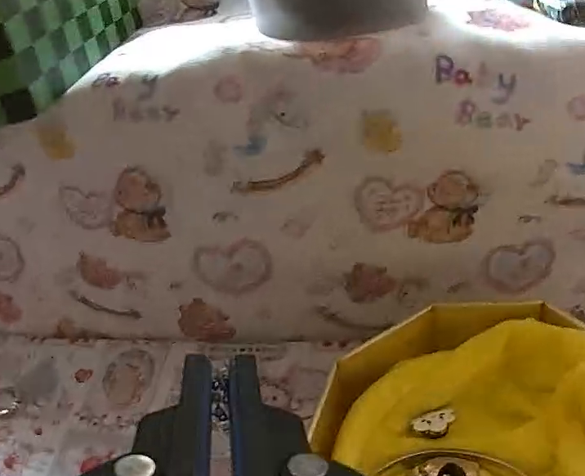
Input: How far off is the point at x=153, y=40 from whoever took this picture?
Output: about 22 cm
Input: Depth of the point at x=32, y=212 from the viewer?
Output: about 22 cm
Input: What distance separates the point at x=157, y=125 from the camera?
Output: about 19 cm
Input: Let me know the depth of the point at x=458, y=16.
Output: about 18 cm
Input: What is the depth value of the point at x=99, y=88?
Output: about 18 cm
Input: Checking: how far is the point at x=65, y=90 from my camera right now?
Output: about 18 cm
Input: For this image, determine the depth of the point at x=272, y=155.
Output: about 19 cm
